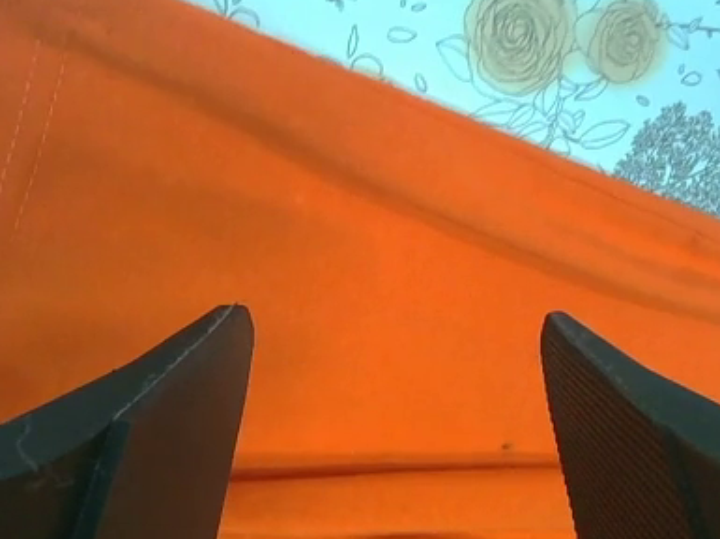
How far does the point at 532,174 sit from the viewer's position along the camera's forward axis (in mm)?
235

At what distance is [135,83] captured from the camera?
0.607 ft

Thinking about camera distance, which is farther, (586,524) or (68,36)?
(68,36)

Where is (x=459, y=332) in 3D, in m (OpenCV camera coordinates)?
(0.033, 0.021, 0.245)

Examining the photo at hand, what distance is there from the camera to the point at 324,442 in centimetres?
23.9

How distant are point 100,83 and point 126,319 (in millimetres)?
63

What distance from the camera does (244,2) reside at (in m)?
0.188

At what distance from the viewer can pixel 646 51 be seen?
0.237 m

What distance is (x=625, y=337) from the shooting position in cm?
27.4

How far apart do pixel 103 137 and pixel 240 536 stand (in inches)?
5.09

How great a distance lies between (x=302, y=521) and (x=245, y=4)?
0.158 meters

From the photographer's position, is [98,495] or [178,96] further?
[178,96]

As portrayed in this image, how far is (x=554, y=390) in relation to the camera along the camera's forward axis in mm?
135

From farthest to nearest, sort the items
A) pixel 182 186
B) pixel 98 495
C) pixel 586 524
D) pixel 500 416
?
pixel 500 416, pixel 182 186, pixel 586 524, pixel 98 495

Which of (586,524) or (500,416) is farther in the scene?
(500,416)

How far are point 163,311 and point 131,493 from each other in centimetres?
12.1

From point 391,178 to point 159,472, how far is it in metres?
0.135

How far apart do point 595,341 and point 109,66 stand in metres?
0.133

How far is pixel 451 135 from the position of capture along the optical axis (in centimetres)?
22.0

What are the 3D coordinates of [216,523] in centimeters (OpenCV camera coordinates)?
(-2.5, 4.4, 13.0)

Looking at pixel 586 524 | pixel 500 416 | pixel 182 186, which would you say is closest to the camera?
pixel 586 524

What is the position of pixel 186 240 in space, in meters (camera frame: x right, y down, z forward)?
(-0.047, -0.008, 0.202)

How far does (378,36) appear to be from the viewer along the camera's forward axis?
0.203 metres
